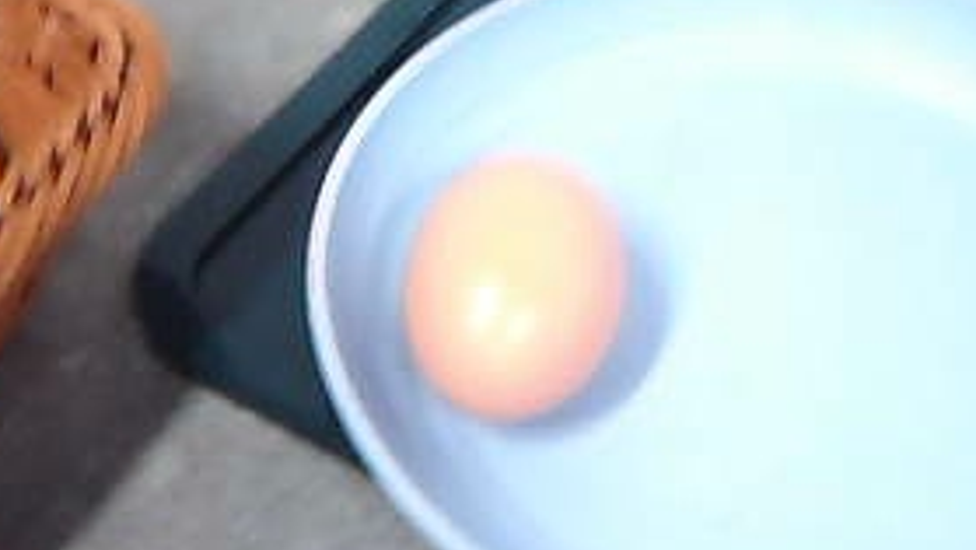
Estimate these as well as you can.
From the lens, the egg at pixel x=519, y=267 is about 29 cm away.
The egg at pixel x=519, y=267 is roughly 4 cm across.
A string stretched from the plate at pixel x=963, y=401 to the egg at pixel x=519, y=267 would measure 10 cm.
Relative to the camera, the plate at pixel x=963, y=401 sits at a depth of 32 cm.
